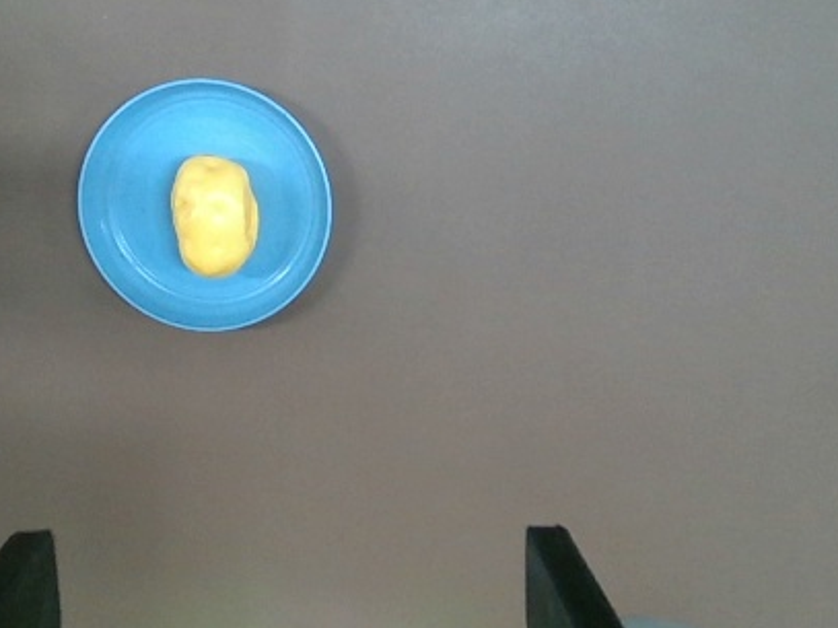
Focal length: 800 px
Is it a mistake to try to cover the yellow potato with a cloth cut exactly to the outline of the light-blue plate at (182, 120)?
No

To centre the light-blue plate at (182, 120) by extending the frame, which side should I extend, right or left?
Left

Is a rightward sweep from the image centre the one that risks meeting the light-blue plate at (182, 120)?
No

